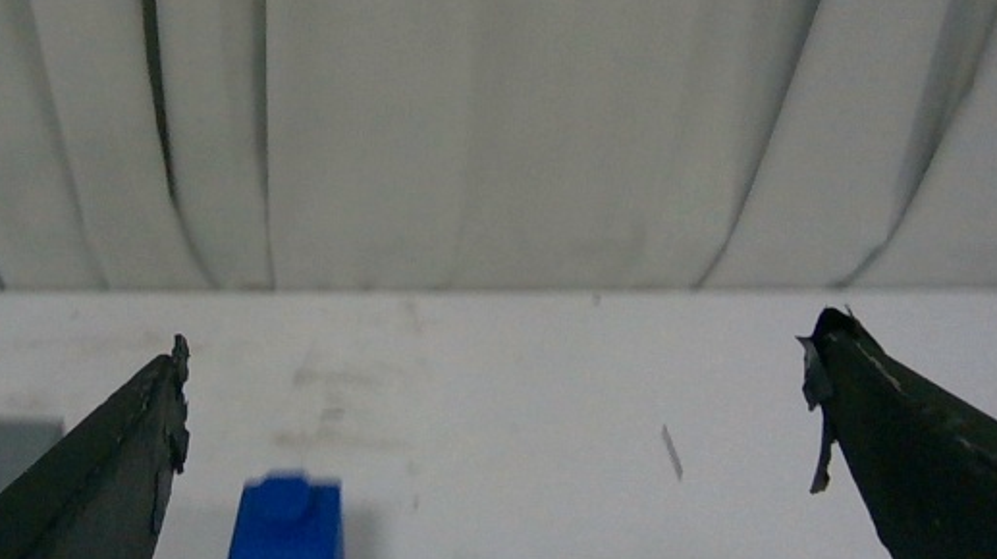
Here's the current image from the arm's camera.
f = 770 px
Operator: What's the remaining forward stroke to the block at column 286, row 548, in cm? Roughly is fine.
Robot: 12 centimeters
Operator: Tell me the sideways offset of the block at column 286, row 548 relative to the end effector. Use cm. Roughly is fine.
Robot: left by 6 centimeters
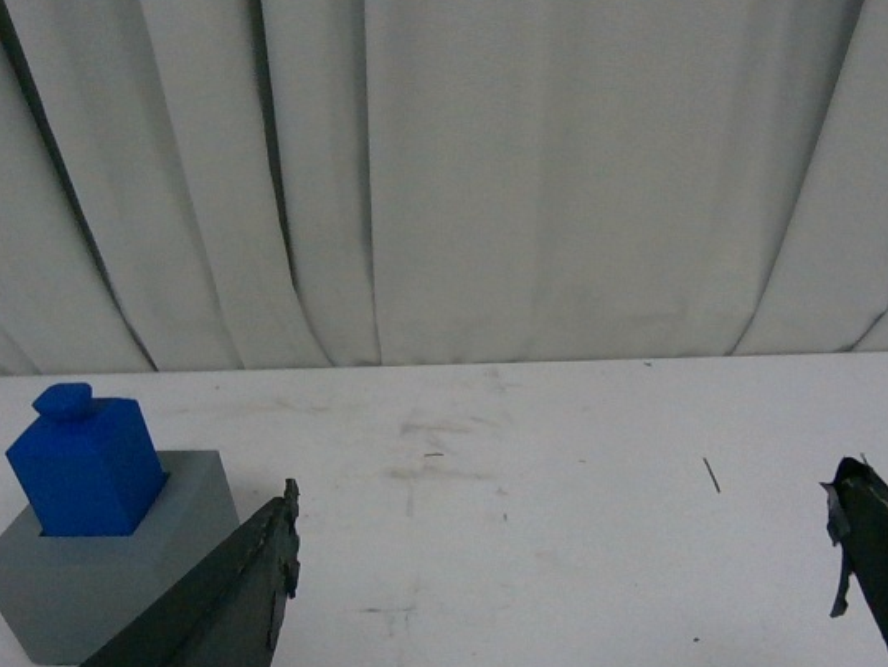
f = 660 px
Operator: What's the remaining forward stroke to the block at column 85, row 464, in cm? Roughly is fine.
Robot: 17 centimeters
Operator: Tell me the sideways offset of the block at column 85, row 464 relative to the end effector. Use cm. Roughly is fine.
Robot: left by 20 centimeters
